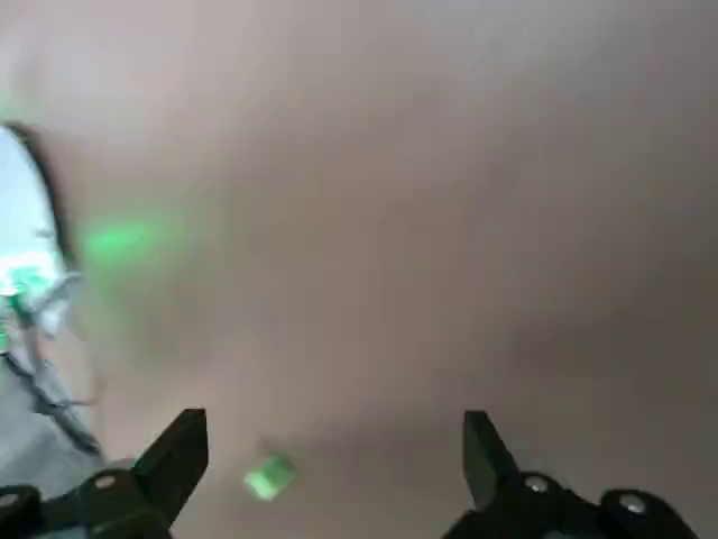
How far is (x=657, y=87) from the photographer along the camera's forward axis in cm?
13.9

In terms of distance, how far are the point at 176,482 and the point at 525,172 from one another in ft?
0.52

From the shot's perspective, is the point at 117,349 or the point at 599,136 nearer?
the point at 599,136

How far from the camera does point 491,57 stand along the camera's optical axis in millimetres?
163

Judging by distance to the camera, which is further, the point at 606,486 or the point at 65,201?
the point at 65,201

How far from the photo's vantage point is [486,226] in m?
0.18

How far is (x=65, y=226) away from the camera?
1.316ft

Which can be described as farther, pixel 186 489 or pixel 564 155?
pixel 564 155

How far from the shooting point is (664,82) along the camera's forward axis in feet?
0.45

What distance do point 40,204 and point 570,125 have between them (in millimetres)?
437

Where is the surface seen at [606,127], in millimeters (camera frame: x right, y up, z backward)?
(85, 51, -149)

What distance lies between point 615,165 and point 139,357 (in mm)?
404

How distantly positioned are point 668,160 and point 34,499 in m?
0.20

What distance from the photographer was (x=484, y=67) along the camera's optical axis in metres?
0.17

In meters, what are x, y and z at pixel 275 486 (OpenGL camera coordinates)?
(-0.065, -0.160, -0.328)

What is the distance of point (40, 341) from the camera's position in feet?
1.72

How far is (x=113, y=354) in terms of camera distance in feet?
1.40

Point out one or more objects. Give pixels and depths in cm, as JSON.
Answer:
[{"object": "green cube", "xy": [270, 477], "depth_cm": 32.7}]
